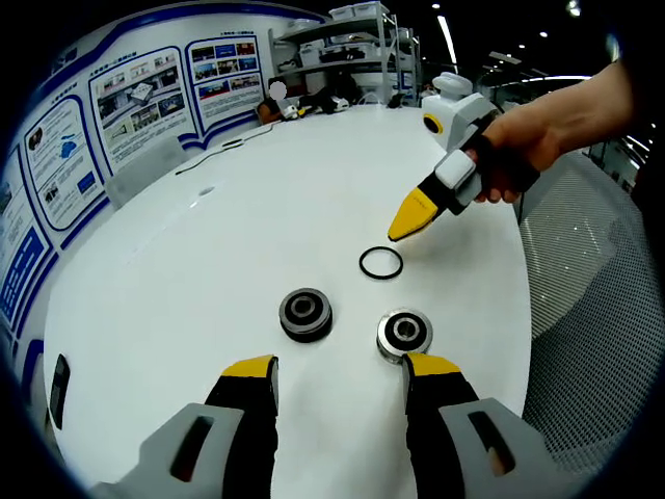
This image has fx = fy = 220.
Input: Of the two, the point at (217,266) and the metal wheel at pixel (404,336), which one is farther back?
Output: point at (217,266)
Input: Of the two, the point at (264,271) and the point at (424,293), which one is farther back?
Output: point at (264,271)
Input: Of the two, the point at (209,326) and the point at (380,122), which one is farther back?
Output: point at (380,122)
